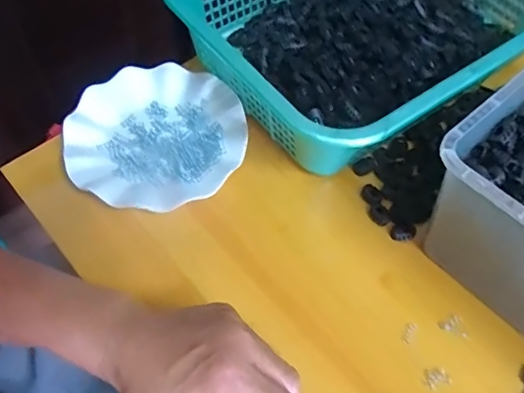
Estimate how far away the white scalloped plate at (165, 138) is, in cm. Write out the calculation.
Endpoints: (62, 138), (248, 138)
True size ≈ 19.5 cm
Size in pixels = 248 - 62 = 186 px
Focal length ≈ 490 px
Depth = focal length × true size / size in pixels = 490 × 19.5 / 186 = 51.4 cm
